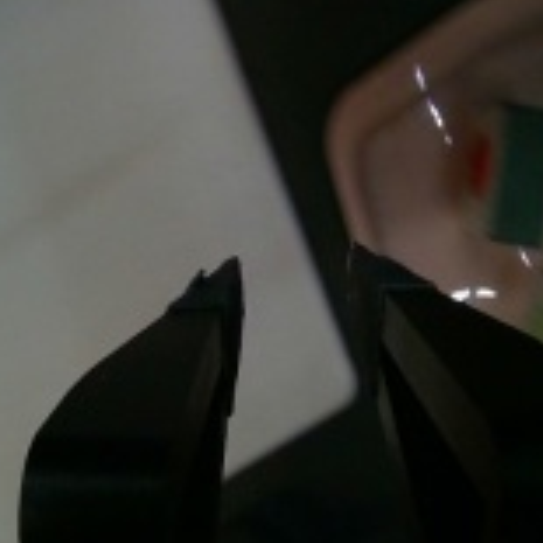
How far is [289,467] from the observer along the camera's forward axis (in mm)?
243

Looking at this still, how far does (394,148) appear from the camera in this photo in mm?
222

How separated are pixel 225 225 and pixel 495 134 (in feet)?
0.351

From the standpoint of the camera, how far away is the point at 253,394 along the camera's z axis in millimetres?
238

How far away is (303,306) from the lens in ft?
0.760

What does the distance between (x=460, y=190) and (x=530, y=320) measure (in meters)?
0.047

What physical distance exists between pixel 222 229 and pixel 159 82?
0.052 meters

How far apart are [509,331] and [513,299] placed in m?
0.147

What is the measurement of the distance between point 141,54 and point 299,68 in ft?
0.212

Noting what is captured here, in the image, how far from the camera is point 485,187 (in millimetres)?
193

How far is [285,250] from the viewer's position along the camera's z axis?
9.00 inches

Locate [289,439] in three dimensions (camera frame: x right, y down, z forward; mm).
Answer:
(8, 54, 241)

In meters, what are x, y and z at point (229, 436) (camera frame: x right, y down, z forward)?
(-0.018, 0.053, 0.241)

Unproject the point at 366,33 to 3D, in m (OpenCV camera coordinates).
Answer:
(0.038, -0.072, 0.215)

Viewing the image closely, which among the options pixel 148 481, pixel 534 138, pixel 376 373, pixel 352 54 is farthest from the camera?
pixel 352 54

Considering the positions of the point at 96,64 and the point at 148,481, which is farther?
the point at 96,64

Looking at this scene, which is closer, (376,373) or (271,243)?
(376,373)

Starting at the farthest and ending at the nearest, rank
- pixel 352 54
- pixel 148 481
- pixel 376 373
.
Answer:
pixel 352 54 > pixel 376 373 > pixel 148 481

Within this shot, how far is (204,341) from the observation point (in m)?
0.101

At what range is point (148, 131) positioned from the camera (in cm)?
22.4

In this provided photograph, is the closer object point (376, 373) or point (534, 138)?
point (376, 373)

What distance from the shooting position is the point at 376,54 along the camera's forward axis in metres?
0.216

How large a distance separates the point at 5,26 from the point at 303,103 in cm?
12.5
